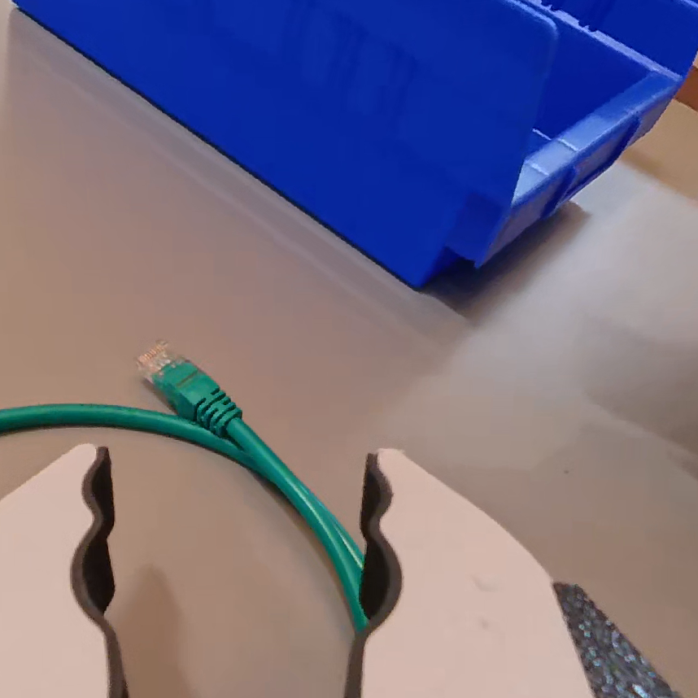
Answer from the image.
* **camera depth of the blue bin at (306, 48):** 276 millimetres.
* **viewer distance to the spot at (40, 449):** 184 millimetres.
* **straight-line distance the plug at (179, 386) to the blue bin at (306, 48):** 143 millimetres.
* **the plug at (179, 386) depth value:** 202 millimetres.
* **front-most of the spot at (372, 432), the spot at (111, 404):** The spot at (111, 404).
